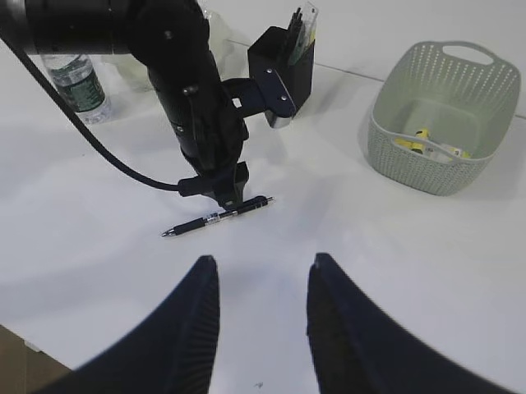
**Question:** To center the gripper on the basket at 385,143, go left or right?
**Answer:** right

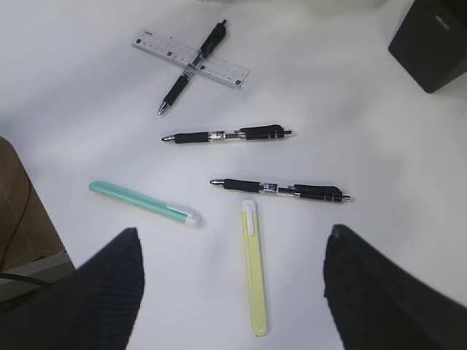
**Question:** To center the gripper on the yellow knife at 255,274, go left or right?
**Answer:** right

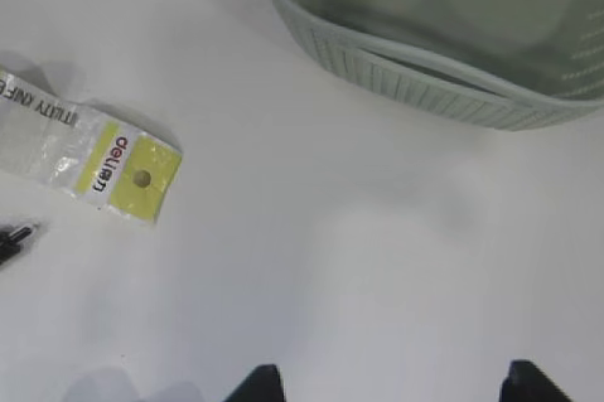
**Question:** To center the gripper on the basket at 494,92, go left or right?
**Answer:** right

